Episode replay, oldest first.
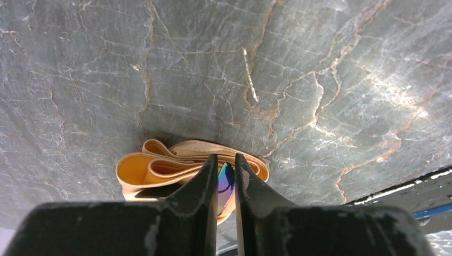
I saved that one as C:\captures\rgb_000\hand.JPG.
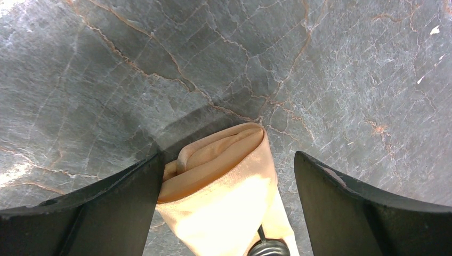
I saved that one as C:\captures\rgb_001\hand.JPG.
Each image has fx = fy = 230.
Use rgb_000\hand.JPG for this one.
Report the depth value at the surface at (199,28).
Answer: From the lens, the surface at (199,28) is about 9.9cm away.
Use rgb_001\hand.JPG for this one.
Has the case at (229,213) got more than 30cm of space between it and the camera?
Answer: No.
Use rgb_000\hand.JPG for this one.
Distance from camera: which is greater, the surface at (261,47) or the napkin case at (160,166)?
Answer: Checking the surface at (261,47) against the napkin case at (160,166), the farther from the camera turns out to be the napkin case at (160,166).
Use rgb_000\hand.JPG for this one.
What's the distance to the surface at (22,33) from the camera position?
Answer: The surface at (22,33) is at a depth of 10.8cm.
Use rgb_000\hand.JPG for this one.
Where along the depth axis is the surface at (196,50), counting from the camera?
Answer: The surface at (196,50) has a depth from the camera of 10.8cm.
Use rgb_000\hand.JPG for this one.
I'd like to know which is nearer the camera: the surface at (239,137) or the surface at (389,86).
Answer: Of the surface at (239,137) and the surface at (389,86), nearest the camera position is the surface at (389,86).
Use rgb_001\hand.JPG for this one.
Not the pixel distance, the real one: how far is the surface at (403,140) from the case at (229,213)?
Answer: The 3D distance between the surface at (403,140) and the case at (229,213) comes to 23.8cm.
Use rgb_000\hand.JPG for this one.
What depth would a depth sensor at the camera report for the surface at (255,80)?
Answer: The surface at (255,80) appears at a camera distance of 11.8cm.
